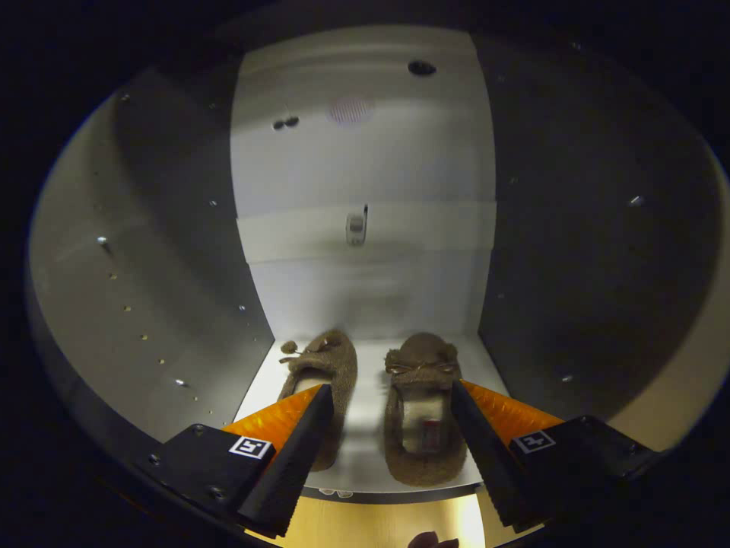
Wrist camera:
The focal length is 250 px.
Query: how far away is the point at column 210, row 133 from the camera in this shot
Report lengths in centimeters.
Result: 22.7 centimeters
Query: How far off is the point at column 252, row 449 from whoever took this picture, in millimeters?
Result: 64 millimeters
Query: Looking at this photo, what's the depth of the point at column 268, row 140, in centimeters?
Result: 26.2 centimeters
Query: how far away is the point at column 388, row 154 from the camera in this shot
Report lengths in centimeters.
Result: 26.2 centimeters
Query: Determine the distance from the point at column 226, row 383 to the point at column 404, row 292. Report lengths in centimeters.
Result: 27.6 centimeters
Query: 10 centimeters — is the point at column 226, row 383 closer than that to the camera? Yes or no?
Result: no
